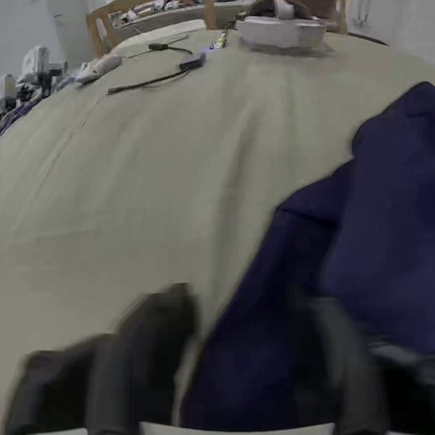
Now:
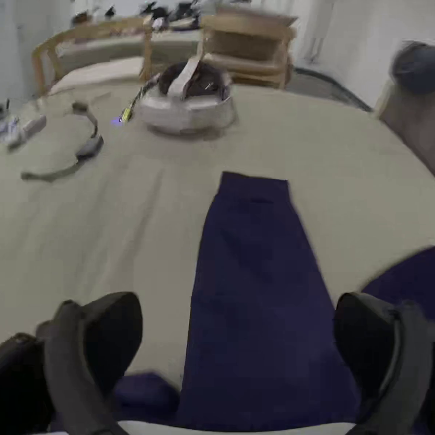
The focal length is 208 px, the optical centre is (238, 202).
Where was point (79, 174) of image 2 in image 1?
[191, 75]
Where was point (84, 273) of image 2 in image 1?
[232, 135]
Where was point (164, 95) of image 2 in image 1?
[268, 16]
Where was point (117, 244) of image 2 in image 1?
[267, 112]
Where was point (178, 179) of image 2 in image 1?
[306, 76]
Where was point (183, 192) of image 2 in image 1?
[316, 83]
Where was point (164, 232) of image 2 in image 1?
[315, 105]
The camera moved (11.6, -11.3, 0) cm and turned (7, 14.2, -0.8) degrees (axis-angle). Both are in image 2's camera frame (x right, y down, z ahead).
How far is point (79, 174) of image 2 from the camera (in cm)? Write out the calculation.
Same point in image 1: (191, 75)
Lens distortion: too large to triangulate
Depth ≈ 26.2 cm
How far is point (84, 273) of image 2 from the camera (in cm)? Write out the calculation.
Same point in image 1: (232, 135)
Lens distortion: too large to triangulate
Depth ≈ 17.4 cm
